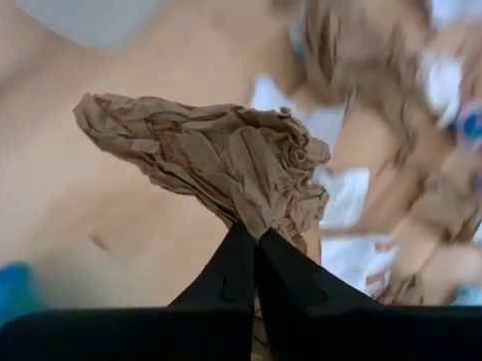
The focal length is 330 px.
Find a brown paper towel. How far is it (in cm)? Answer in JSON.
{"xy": [213, 159], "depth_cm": 11.0}
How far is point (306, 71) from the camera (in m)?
0.324
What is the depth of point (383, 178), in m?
0.340
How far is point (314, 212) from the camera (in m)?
0.124
